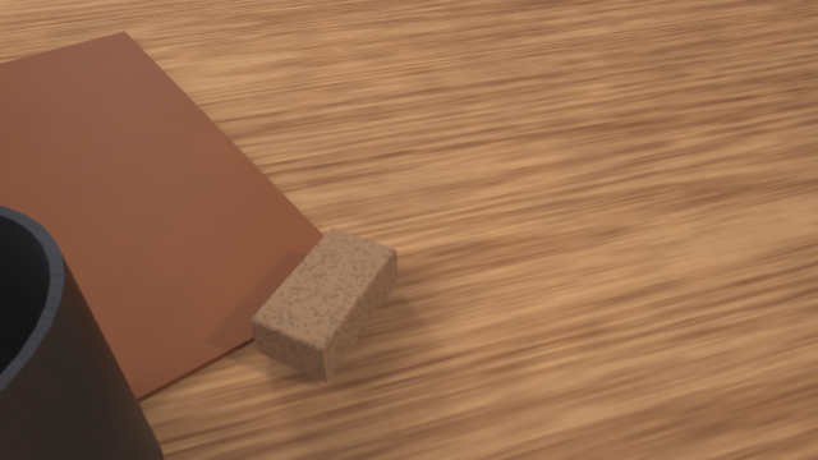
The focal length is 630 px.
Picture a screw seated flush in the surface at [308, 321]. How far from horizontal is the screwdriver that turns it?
90 deg
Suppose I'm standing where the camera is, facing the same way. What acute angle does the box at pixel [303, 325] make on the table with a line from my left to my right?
64 deg
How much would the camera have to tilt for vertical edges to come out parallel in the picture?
42 deg
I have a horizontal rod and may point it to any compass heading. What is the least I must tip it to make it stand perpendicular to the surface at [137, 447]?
0 deg
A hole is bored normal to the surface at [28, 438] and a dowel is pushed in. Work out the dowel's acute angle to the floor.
0 deg
